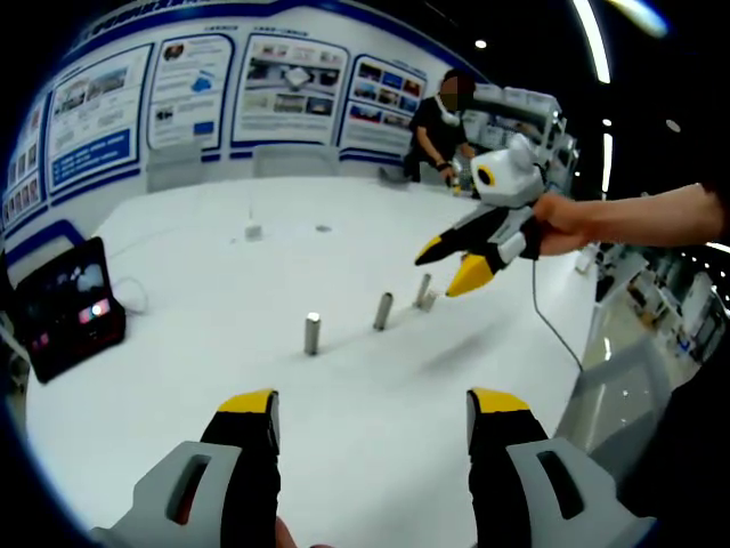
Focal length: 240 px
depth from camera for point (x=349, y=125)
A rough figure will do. From the viewpoint of this photo, point (x=349, y=125) is 79 inches away.
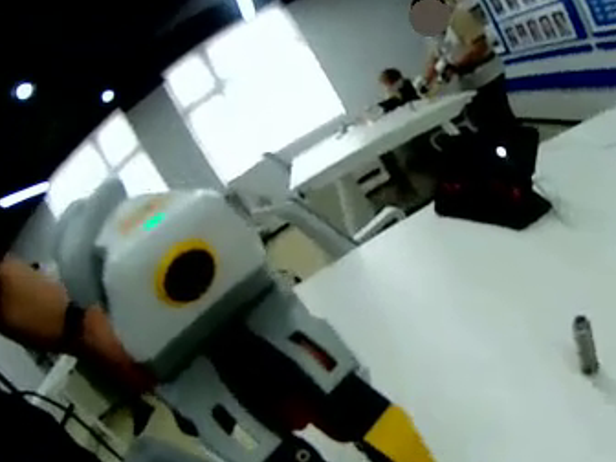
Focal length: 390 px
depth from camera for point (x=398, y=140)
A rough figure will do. From the viewpoint of this photo, point (x=398, y=140) is 77 inches away.
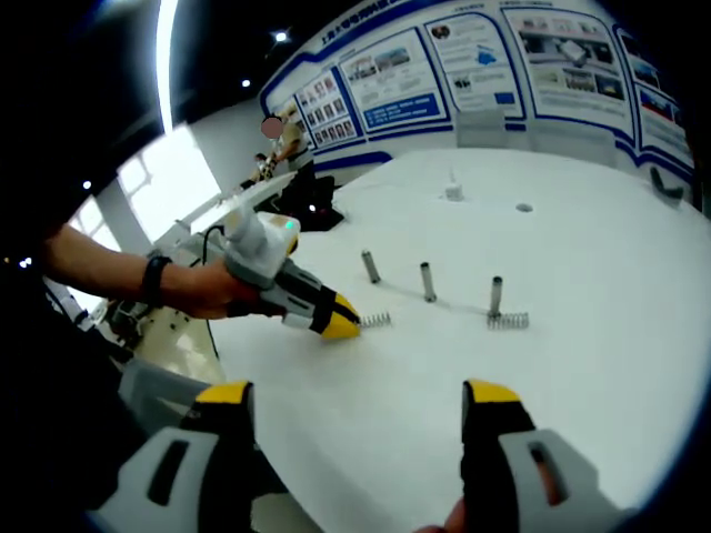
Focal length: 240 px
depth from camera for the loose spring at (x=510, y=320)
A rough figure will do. From the viewpoint of this photo, the loose spring at (x=510, y=320) is 9 inches away.
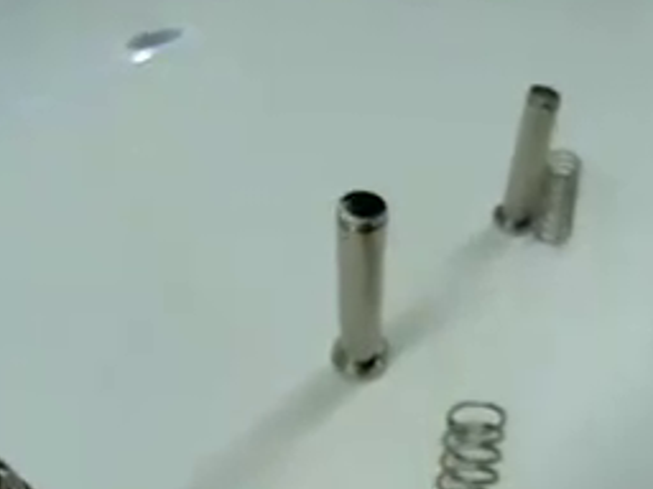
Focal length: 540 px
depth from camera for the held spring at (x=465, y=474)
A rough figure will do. From the viewpoint of this photo, the held spring at (x=465, y=474) is 5 inches away.
